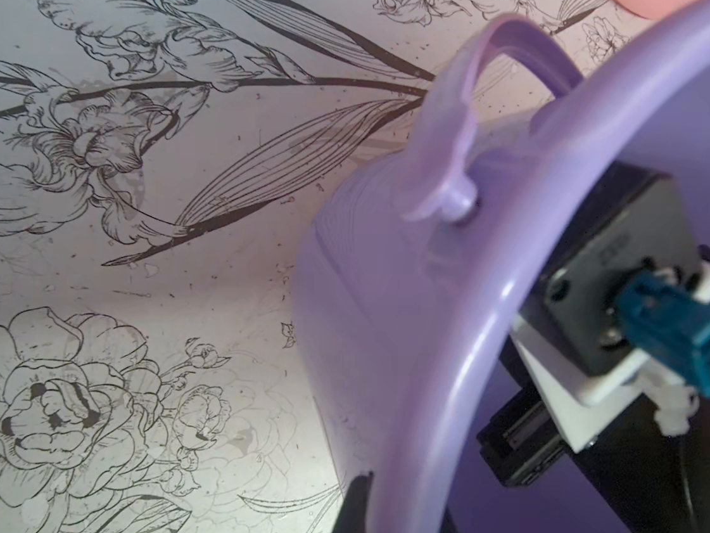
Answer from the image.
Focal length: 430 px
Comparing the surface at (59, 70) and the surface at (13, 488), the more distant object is the surface at (59, 70).
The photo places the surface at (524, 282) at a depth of 2.3 in.
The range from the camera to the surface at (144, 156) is 10.5 in.
